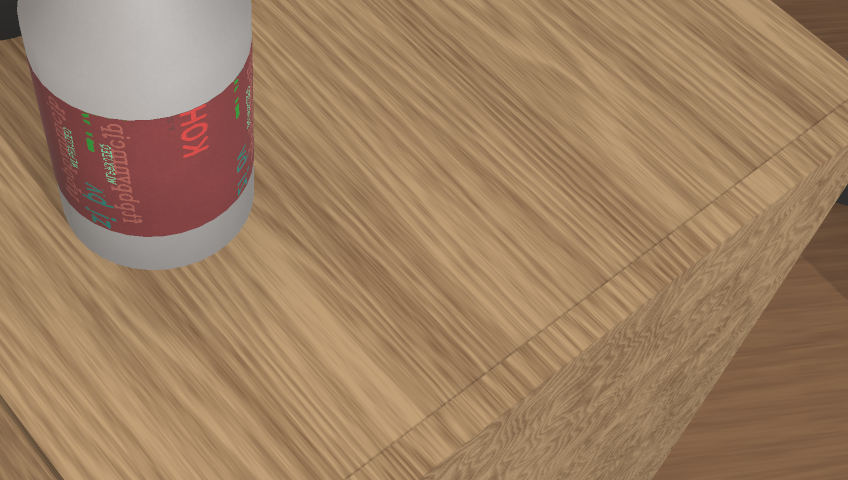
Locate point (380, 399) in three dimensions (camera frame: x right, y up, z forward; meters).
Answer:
(-0.010, -0.038, 0.293)

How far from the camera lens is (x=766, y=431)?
0.649m

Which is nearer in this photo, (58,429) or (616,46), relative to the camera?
(58,429)

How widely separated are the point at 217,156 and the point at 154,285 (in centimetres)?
4.3

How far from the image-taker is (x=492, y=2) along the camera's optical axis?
0.369 metres

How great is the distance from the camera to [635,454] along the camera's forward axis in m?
0.500

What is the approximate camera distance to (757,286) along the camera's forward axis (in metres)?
0.418

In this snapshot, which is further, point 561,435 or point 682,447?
point 682,447

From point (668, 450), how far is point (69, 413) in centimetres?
34.7

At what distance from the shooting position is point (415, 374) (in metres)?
0.298

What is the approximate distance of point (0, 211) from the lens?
31.1 cm

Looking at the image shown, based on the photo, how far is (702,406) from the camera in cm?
65.3

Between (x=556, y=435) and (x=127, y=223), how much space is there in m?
0.142

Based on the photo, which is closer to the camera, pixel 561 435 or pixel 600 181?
pixel 600 181

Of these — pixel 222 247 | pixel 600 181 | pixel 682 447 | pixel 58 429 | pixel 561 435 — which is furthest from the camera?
pixel 682 447

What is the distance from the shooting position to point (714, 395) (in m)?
0.658

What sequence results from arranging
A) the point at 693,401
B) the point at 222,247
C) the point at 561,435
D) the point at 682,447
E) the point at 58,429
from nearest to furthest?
the point at 58,429 < the point at 222,247 < the point at 561,435 < the point at 693,401 < the point at 682,447

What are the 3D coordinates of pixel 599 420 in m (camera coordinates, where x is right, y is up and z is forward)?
(0.055, -0.057, 0.390)

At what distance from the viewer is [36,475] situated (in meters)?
0.584

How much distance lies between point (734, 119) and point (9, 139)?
200 millimetres

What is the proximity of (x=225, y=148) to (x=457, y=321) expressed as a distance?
72mm

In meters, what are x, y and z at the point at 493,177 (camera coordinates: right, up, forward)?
(0.019, 0.017, 0.333)

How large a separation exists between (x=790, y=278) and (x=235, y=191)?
1.576 ft
